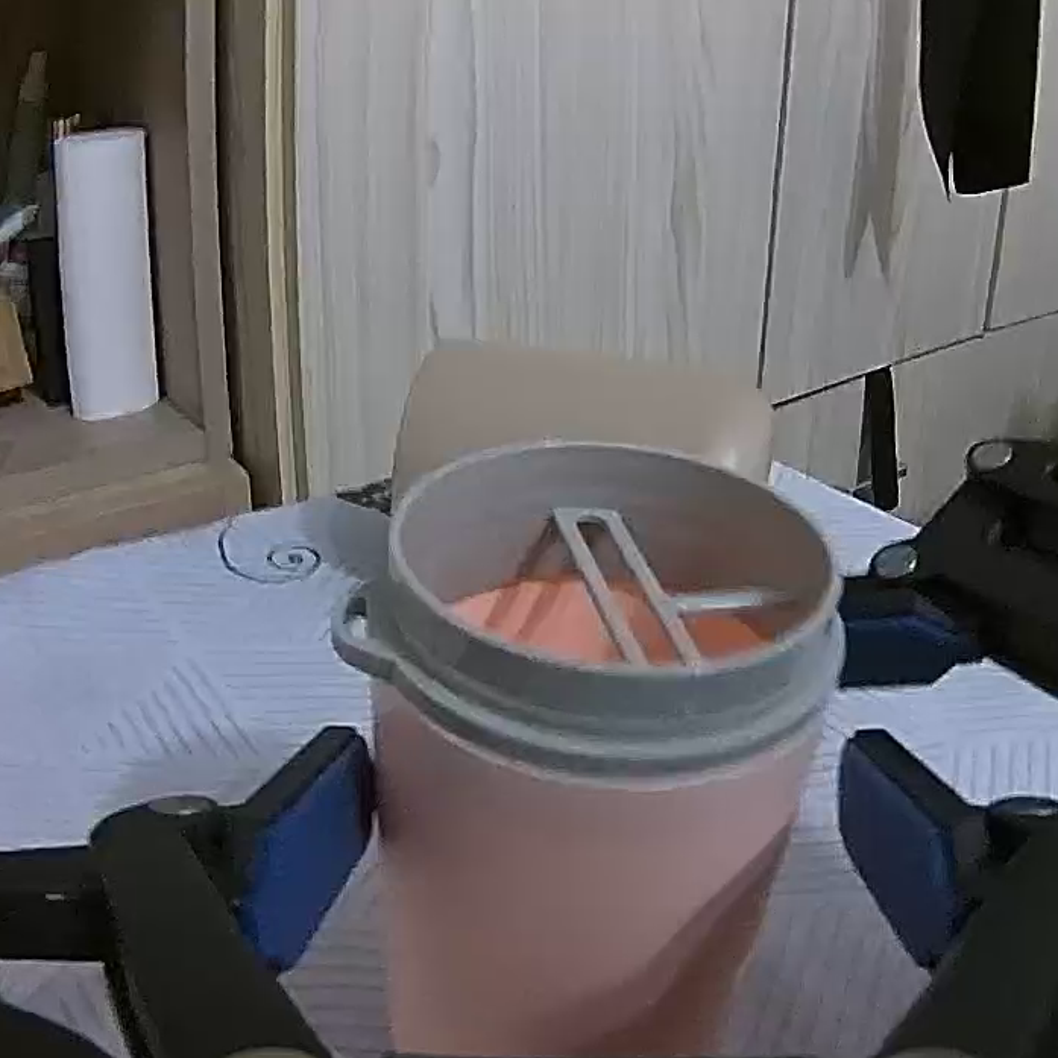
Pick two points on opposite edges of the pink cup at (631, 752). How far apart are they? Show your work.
Actual size ≈ 5.0 cm
Opposite edges: (377, 752), (811, 752)
Size in pixels = 811 - 377 = 434 px
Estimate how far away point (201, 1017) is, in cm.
6.4
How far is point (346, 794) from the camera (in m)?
0.128
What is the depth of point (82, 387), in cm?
66.8
